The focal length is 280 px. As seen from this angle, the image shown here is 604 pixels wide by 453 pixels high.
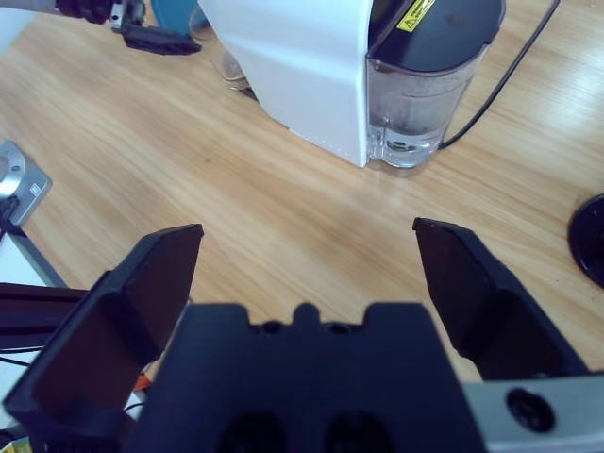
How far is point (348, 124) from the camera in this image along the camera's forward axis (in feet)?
0.95

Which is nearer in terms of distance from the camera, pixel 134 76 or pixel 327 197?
pixel 327 197

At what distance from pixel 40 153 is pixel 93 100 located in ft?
0.46

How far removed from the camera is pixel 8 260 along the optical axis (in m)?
0.46

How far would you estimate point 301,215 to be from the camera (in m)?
0.37

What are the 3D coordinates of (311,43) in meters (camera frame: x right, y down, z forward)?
(0.002, -0.157, 0.224)

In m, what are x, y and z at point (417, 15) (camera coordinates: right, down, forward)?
(0.080, -0.164, 0.203)

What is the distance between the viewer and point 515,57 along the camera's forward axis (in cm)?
35.5

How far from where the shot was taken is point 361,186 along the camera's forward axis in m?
0.36

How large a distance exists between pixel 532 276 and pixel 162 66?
631 millimetres

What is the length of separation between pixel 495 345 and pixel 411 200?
285 mm

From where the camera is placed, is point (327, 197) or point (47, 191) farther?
point (47, 191)

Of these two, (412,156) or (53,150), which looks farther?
(53,150)

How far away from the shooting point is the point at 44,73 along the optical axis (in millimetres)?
565

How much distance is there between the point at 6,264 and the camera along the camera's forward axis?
0.46 meters

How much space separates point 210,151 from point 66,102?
357 millimetres

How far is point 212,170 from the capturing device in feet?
1.35
